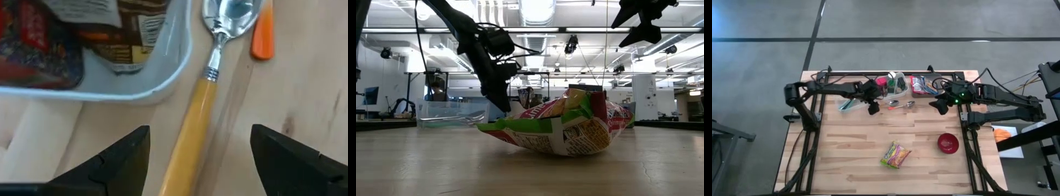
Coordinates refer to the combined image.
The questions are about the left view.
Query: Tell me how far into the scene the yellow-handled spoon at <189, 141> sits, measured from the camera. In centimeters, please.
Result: 15.1 centimeters.
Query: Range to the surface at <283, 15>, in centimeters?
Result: 17.0 centimeters.
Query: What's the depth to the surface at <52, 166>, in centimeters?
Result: 15.9 centimeters.
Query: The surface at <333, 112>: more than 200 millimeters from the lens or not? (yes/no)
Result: No.
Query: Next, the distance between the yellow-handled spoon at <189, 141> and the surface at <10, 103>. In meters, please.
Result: 0.131 meters.
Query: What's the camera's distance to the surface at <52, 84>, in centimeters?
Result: 14.2 centimeters.
